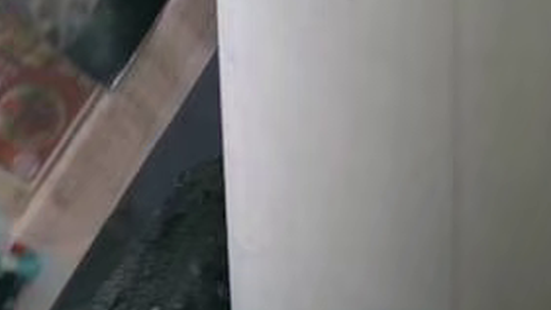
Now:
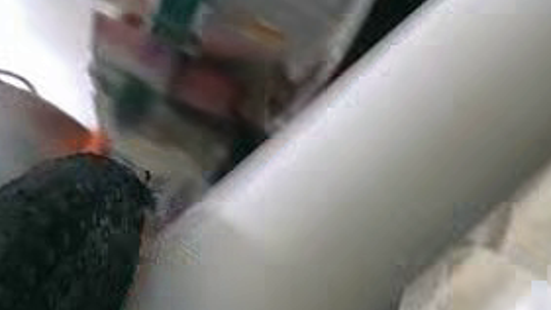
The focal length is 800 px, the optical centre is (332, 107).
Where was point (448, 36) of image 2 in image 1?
moved
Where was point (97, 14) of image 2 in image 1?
out of view
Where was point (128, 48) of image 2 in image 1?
out of view
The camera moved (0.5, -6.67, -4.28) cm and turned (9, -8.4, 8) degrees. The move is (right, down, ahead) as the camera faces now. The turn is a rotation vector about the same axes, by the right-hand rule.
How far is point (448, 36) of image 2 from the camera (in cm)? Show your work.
Match in image 1: it moved, so can't triangulate
Depth by eye ≈ 8.9 cm
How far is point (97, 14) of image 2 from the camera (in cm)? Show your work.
Match in image 1: out of view, so can't triangulate
Depth by eye ≈ 121.6 cm
